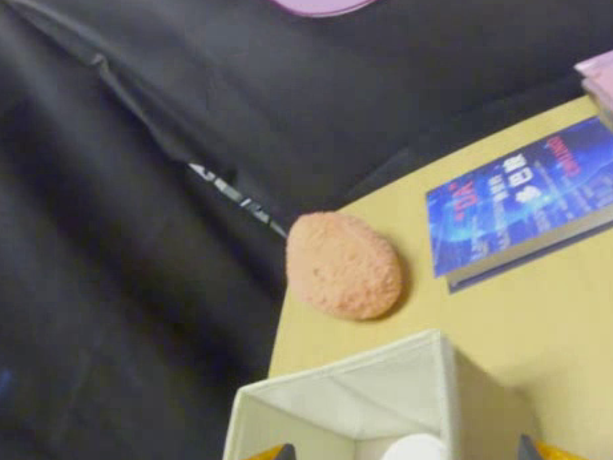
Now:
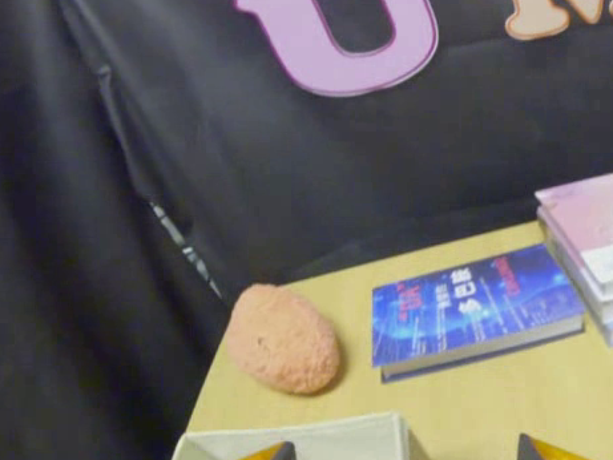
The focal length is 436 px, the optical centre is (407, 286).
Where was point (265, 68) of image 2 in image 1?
[257, 8]
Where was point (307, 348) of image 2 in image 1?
[365, 271]
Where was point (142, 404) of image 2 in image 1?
[226, 358]
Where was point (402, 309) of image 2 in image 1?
[457, 209]
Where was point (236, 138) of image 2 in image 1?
[251, 80]
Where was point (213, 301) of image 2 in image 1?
[275, 240]
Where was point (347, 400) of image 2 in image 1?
[415, 318]
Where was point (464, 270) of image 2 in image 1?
[517, 156]
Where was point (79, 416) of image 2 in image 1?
[162, 383]
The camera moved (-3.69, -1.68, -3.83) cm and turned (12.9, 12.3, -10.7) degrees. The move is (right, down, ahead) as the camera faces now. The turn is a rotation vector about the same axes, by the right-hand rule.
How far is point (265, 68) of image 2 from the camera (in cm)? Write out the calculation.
Same point in image 1: (257, 8)
Lens distortion: too large to triangulate
Depth ≈ 63.7 cm
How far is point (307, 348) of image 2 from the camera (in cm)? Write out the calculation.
Same point in image 1: (365, 271)
Lens distortion: too large to triangulate
Depth ≈ 51.0 cm
